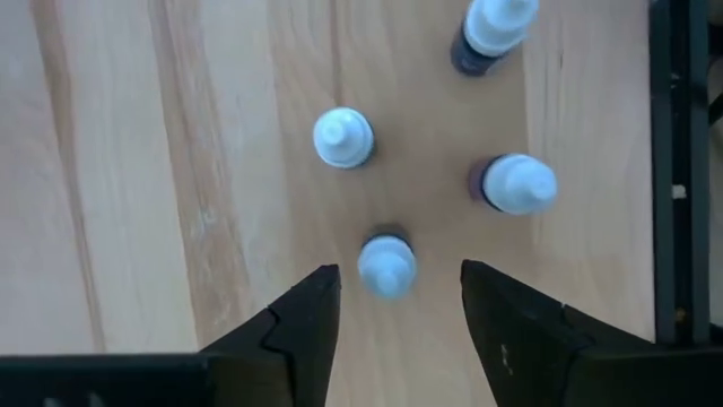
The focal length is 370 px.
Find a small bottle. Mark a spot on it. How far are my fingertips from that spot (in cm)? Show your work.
Where the fingertips would meet: pixel (398, 272), depth ≈ 11.0 cm
Small bottle: pixel (513, 181), depth ≈ 10.1 cm
Ahead = object depth − fingertip depth = 10.1 − 11.0 = -0.9 cm
Right of the fingertips ≈ 3.1 cm
Down from the fingertips ≈ -2.6 cm
Distance = √(ahead² + right² + down²) = √((-0.9)² + 3.1² + (-2.6)²) = 4.1 cm
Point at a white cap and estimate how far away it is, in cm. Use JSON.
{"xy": [498, 20], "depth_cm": 9.4}
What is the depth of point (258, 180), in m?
0.14
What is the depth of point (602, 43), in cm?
12.9
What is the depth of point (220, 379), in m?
0.04
